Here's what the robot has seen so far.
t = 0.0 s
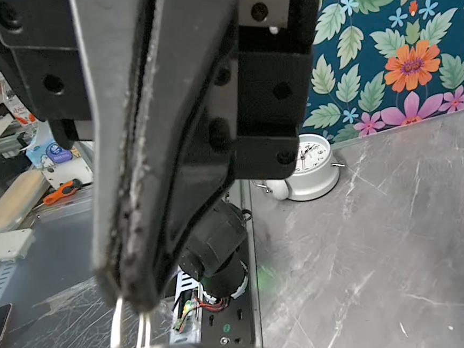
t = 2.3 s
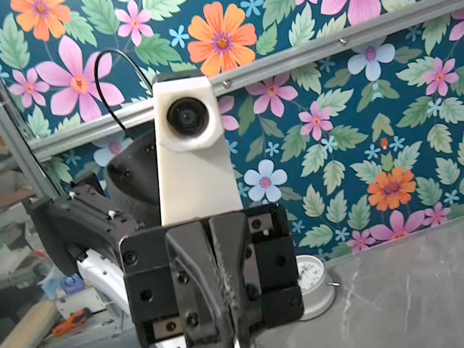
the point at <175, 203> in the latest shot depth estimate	22 cm
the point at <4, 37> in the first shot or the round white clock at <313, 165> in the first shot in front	the point at <4, 37> in the first shot
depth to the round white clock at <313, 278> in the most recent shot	63 cm
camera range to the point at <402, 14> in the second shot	61 cm
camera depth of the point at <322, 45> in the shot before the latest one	66 cm
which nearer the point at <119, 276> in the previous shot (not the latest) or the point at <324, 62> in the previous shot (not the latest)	the point at <119, 276> in the previous shot (not the latest)
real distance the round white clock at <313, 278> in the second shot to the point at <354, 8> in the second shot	45 cm
